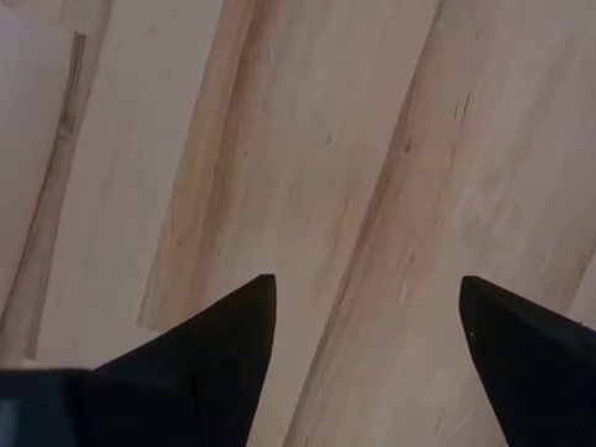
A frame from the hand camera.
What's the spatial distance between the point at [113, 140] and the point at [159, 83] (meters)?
0.033
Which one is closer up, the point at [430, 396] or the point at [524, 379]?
point at [524, 379]
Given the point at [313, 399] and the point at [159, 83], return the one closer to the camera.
point at [159, 83]
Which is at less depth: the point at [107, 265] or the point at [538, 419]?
point at [538, 419]
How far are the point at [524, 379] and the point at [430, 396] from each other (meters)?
0.175
